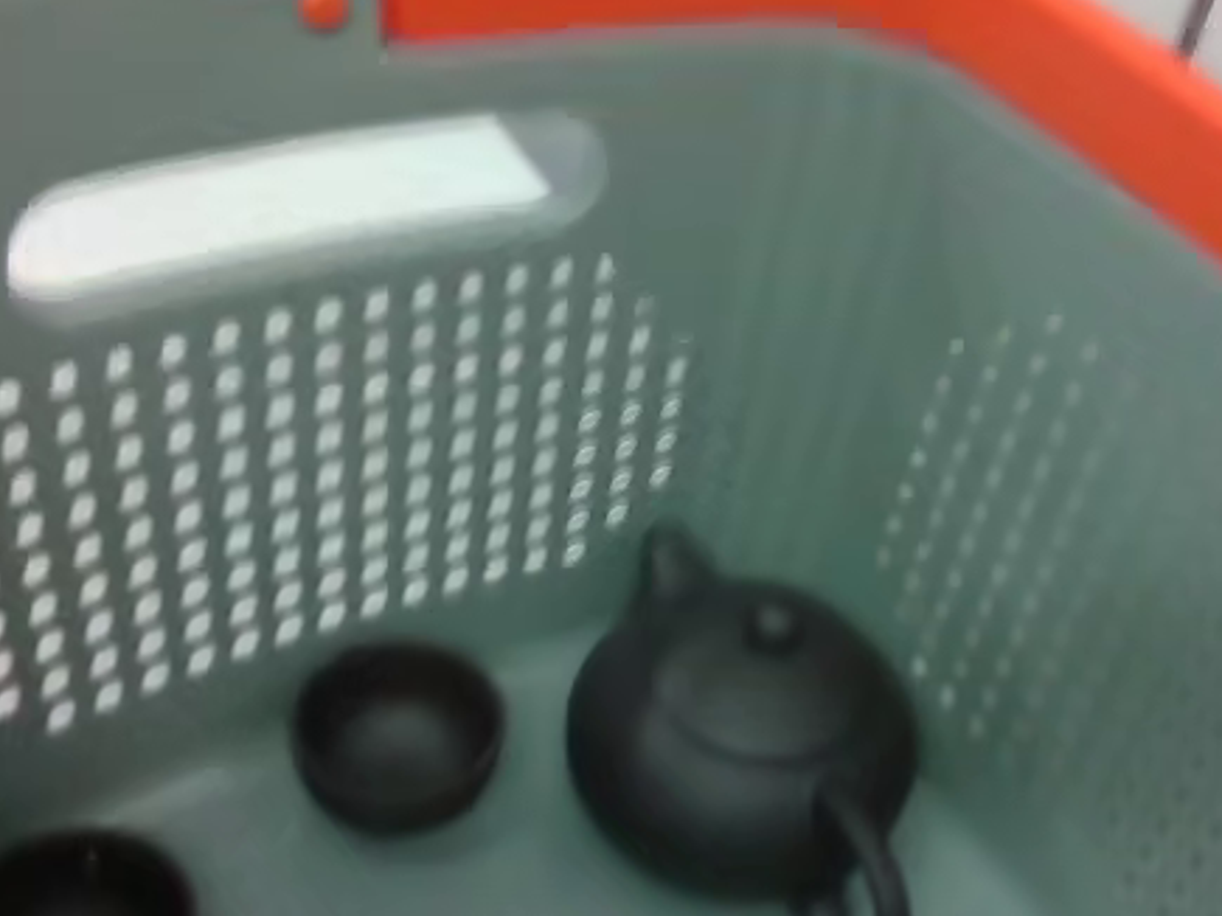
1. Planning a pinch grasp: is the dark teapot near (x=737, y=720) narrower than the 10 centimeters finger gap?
Yes
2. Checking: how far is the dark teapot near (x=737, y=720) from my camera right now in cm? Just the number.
37.0
